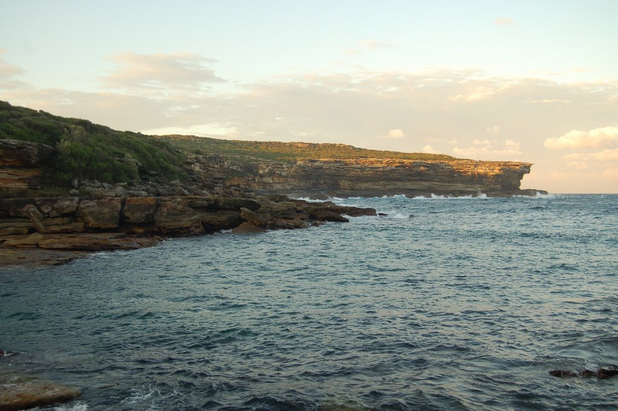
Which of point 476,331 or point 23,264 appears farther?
point 23,264

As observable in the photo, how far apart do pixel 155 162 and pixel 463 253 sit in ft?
121

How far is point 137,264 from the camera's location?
22734 mm

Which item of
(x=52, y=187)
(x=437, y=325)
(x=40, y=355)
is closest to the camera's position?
(x=40, y=355)

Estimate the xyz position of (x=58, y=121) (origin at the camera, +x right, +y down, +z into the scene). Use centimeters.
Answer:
(-2511, -842, 4166)

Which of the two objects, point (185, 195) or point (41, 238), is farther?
point (185, 195)

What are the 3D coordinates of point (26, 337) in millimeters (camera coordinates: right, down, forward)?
(-8074, 3757, 11852)

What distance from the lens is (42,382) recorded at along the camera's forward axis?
877 centimetres

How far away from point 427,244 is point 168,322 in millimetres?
22370

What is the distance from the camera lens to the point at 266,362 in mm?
10344

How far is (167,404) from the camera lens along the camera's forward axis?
8289mm

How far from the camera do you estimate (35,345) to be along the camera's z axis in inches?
442

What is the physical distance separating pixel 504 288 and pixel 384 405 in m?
11.3

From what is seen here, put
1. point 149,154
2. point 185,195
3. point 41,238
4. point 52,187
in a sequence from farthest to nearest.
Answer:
point 149,154
point 185,195
point 52,187
point 41,238

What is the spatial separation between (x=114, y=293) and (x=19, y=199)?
15.6 m

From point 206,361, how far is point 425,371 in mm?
5324

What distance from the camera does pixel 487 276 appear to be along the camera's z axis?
19.8m

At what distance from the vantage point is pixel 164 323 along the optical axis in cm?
1322

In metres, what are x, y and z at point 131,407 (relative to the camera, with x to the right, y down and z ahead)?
(-3.49, 3.95, 8.14)

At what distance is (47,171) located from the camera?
107 feet

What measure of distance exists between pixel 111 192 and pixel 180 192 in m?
7.53

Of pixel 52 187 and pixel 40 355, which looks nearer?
pixel 40 355

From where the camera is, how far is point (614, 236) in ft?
108
